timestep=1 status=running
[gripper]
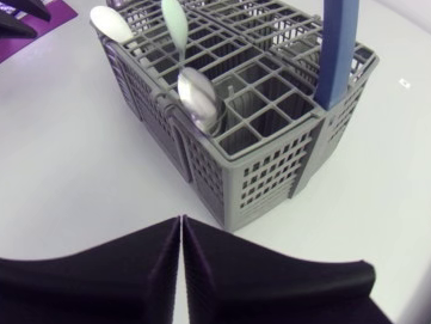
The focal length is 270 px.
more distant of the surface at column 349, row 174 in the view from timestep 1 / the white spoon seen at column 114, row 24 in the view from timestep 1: surface at column 349, row 174 in the view from timestep 1
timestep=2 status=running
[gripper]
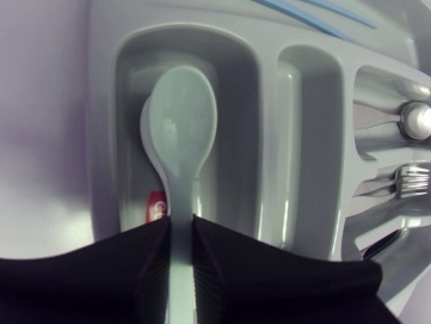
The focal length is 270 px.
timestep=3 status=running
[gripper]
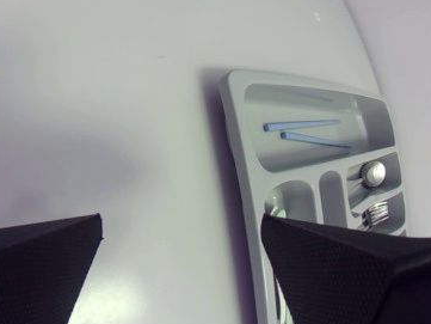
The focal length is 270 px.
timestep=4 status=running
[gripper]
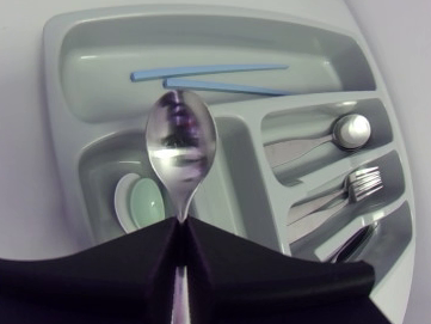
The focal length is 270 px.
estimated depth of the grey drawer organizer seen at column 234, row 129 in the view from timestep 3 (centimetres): 19.3
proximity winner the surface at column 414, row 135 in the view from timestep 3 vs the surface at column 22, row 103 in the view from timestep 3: surface at column 22, row 103 in the view from timestep 3
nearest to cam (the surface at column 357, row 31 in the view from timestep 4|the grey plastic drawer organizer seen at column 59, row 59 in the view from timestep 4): grey plastic drawer organizer seen at column 59, row 59 in the view from timestep 4
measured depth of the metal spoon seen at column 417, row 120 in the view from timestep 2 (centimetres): 22.3
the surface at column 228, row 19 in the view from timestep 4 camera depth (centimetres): 19.6
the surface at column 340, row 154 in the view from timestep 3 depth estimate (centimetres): 34.5
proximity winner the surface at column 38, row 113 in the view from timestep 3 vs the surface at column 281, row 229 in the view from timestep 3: surface at column 281, row 229 in the view from timestep 3
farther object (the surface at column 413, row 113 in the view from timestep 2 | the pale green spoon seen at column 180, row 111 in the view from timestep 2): surface at column 413, row 113 in the view from timestep 2
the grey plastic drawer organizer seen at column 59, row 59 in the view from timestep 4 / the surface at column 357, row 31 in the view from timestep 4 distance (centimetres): 54.4
